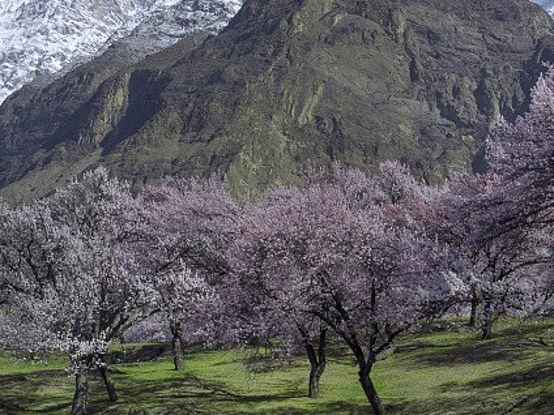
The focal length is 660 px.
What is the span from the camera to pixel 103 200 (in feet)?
142

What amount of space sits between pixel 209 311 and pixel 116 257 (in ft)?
16.1

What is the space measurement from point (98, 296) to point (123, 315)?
6.05ft

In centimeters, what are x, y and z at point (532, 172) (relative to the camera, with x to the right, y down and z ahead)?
(727, -99, 1863)

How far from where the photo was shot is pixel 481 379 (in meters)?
31.4

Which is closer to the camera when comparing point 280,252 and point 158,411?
point 280,252

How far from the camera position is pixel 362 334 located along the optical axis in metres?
25.0

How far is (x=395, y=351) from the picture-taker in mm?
45380

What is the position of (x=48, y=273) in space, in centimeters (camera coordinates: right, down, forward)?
(-1087, 311, 3226)

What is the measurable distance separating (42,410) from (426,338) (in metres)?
27.3

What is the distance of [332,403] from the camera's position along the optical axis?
33.0m

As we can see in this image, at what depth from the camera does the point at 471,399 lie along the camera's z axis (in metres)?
27.6

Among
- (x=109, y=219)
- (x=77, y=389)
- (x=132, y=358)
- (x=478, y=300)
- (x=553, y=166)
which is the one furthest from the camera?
(x=132, y=358)

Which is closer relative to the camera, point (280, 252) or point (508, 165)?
point (508, 165)

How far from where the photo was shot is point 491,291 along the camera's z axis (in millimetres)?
20989

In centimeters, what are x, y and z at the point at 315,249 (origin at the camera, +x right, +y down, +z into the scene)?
(138, 149, 2371)

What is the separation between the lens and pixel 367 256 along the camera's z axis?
2408 cm

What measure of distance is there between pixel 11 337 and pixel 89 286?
4333mm

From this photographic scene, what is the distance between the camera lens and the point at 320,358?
34759 millimetres

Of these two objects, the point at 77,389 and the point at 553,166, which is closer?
the point at 553,166

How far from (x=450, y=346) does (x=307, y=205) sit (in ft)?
70.3

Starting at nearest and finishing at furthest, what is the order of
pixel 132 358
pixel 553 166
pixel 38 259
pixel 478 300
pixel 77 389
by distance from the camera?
pixel 553 166, pixel 478 300, pixel 77 389, pixel 38 259, pixel 132 358

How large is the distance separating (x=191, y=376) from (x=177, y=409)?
842 cm
